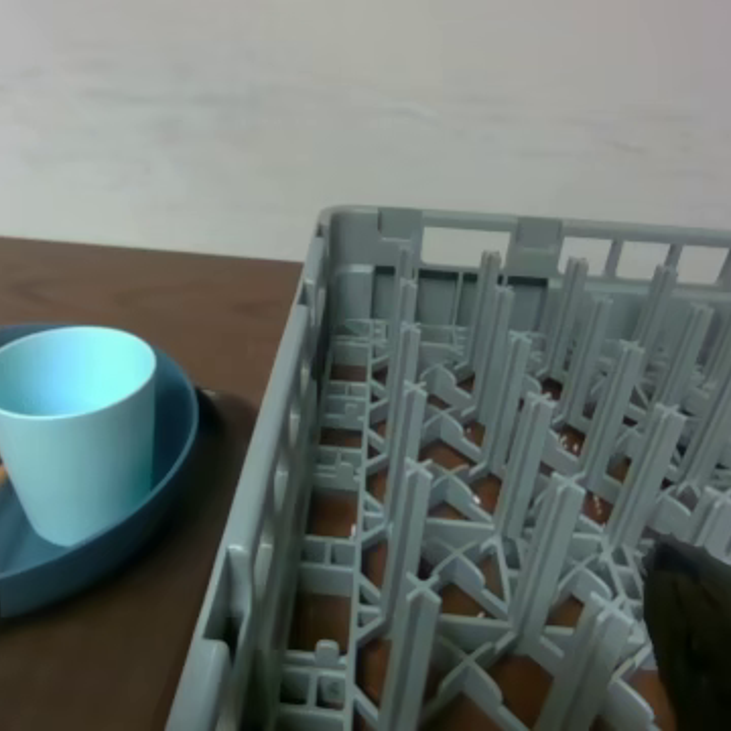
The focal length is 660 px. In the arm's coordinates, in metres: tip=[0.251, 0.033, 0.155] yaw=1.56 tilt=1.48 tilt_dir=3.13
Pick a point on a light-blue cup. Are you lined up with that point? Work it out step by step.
Light-blue cup: pixel (65, 382)
Going straight down, the gripper lands: below the picture
Offset right in the picture: about -0.114 m
Offset up in the picture: about 0.203 m
Picture right, in the arm's axes = (cos(yaw), sin(yaw)) = (cos(1.56), sin(1.56)) = (0.011, 1.000)
Picture up, in the arm's axes = (-sin(yaw), cos(yaw)) = (-1.000, 0.011)
Move = offset right * picture right + offset up * picture up = -0.114 * (0.011, 1.000) + 0.203 * (-1.000, 0.011) = (-0.204, -0.112) m
Goal = tip + move = (0.251, 0.033) + (-0.204, -0.112) = (0.047, -0.079) m
Length of the move = sqrt((-0.204)^2 + (-0.112)^2) = 0.233 m
Lined up (within 0.02 m)? 0.233 >= 0.02, so no
